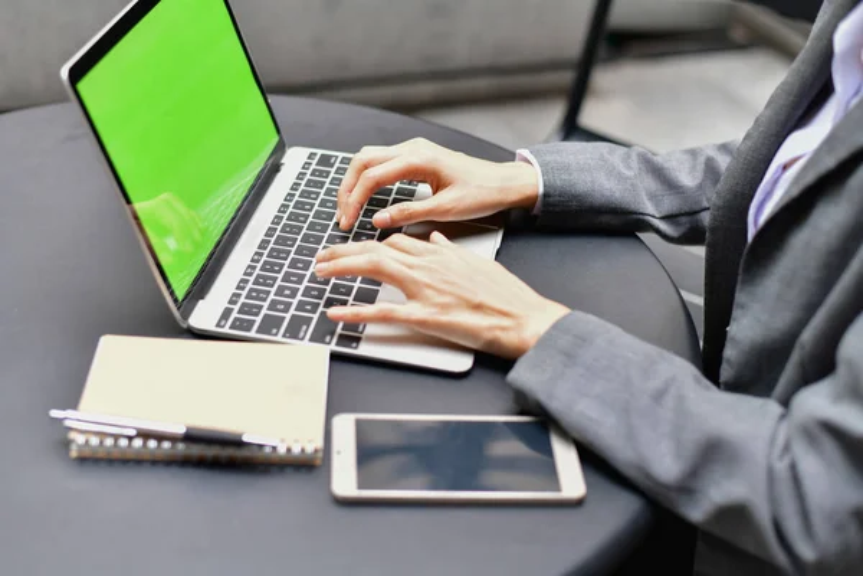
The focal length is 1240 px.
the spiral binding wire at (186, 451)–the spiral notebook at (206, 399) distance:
1.7 in
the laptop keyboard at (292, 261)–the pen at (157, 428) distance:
8.6 in
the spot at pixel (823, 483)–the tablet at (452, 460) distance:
9.8 in
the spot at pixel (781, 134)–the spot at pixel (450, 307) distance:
12.4 in
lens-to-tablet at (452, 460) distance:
34.2 in
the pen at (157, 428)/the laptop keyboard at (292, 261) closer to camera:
The pen
